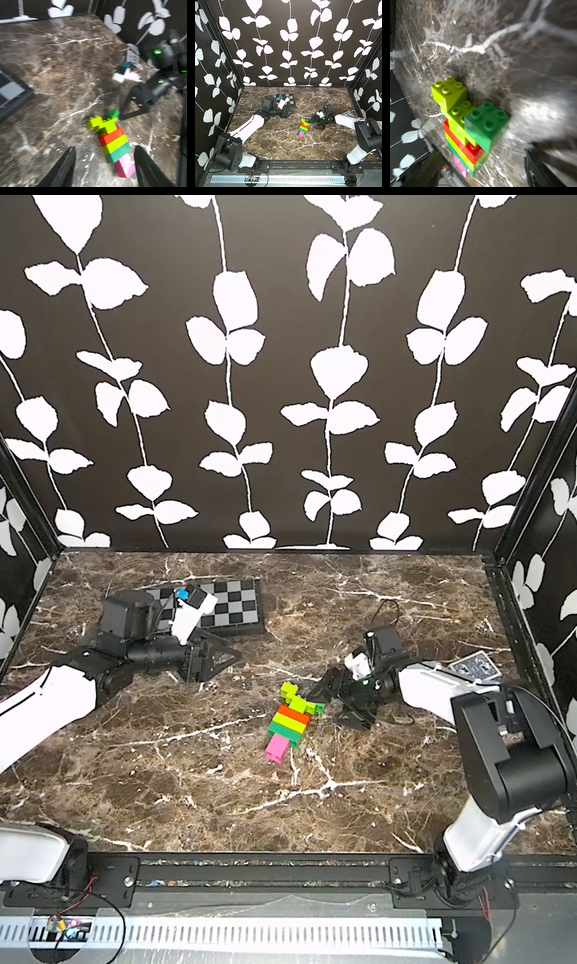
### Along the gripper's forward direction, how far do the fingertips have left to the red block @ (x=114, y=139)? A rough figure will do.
12 cm

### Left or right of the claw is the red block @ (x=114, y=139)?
right

